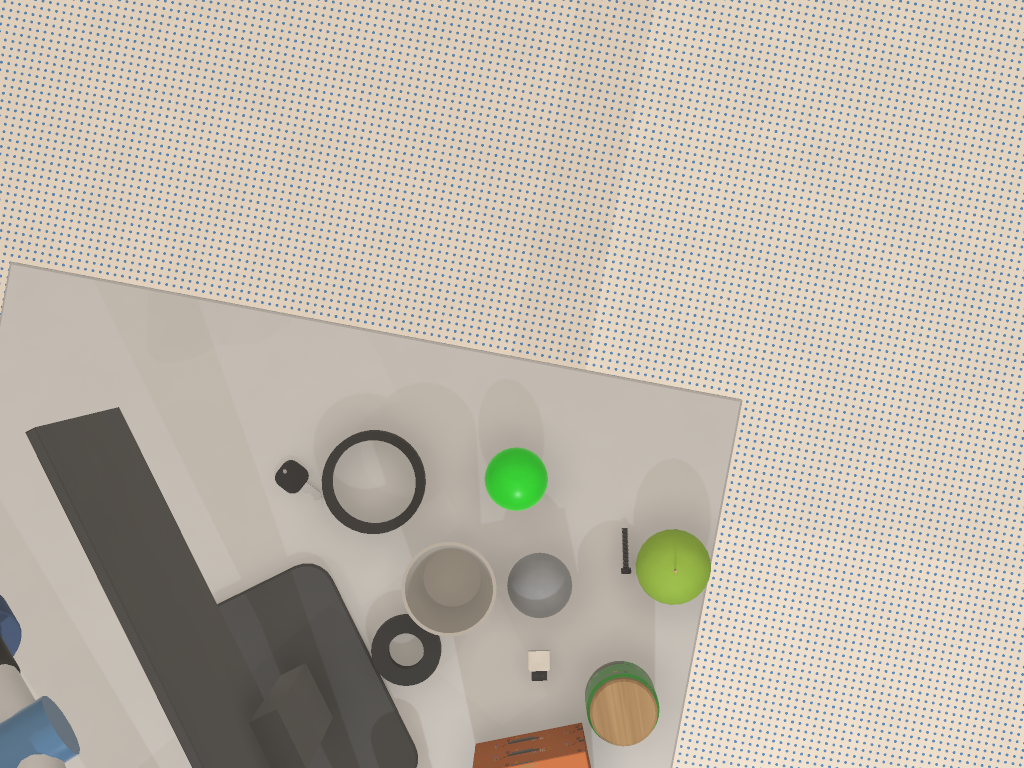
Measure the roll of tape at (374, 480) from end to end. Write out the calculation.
Actual size ≈ 9.2 cm
Edges: (374, 430), (374, 533)
Apparent size = 533 - 430 = 103 px
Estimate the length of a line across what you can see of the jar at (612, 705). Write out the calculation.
Actual size ≈ 6.1 cm
Edges: (587, 712), (656, 695)
Apparent size = sqrt((656 - 587)^2 + (712 - 695)^2) = 71 px
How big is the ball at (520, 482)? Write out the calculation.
Actual size ≈ 5.6 cm
Edges: (494, 456), (538, 501)
Apparent size = sqrt((538 - 494)^2 + (501 - 456)^2) = 63 px
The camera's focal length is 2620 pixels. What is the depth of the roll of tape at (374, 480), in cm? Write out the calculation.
Depth = focal length * actual size / apparent size = 2620 * 9.2 / 103 = 234.0 cm
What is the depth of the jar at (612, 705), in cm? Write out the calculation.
Depth = focal length * actual size / apparent size = 2620 * 6.1 / 71 = 225.1 cm
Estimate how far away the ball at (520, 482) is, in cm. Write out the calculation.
Depth = focal length * actual size / apparent size = 2620 * 5.6 / 63 = 232.9 cm
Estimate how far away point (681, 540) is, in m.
2.313
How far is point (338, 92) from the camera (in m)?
3.194
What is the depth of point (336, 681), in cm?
236.1
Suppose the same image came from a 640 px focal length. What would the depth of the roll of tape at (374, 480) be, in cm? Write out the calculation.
Depth = focal length * actual size / apparent size = 640 * 9.2 / 103 = 57.2 cm
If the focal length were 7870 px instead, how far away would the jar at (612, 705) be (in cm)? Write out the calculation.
Depth = focal length * actual size / apparent size = 7870 * 6.1 / 71 = 676.2 cm
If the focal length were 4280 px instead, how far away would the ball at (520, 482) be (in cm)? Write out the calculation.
Depth = focal length * actual size / apparent size = 4280 * 5.6 / 63 = 380.4 cm
